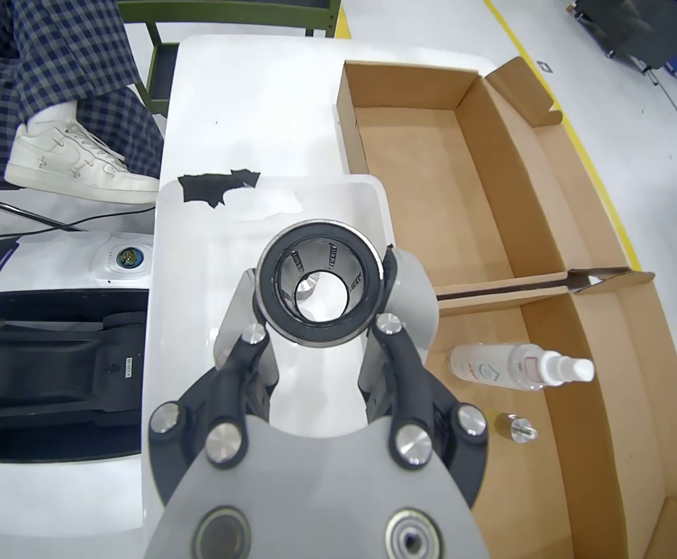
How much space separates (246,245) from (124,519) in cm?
52.8

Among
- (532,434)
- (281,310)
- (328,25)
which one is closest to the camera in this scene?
(281,310)

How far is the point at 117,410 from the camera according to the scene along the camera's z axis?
1.615 feet

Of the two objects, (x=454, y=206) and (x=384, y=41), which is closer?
(x=454, y=206)

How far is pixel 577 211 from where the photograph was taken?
408mm

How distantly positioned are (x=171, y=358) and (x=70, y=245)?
46.7 cm

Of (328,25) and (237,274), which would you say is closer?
(237,274)

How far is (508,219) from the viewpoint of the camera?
1.110 feet

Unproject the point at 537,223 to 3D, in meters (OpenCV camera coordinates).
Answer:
(0.252, -0.057, 0.300)

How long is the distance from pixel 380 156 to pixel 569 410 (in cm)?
39.6

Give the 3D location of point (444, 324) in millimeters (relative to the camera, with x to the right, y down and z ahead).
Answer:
(134, 67, 303)

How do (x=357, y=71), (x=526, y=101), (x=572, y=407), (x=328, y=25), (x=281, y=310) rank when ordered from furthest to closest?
(x=328, y=25) > (x=526, y=101) > (x=357, y=71) > (x=572, y=407) > (x=281, y=310)

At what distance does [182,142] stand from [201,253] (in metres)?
0.167

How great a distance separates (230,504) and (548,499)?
16.09 inches

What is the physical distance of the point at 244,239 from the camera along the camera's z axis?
302mm

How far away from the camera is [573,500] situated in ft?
0.830

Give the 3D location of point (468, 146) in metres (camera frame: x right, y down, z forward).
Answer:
(0.215, -0.196, 0.393)

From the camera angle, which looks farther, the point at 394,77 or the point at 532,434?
the point at 394,77

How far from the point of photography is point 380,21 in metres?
1.431

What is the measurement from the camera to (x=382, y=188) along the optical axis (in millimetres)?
233

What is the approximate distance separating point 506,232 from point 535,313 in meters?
0.113

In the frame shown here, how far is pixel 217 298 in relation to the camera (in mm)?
277

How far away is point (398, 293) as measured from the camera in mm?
100
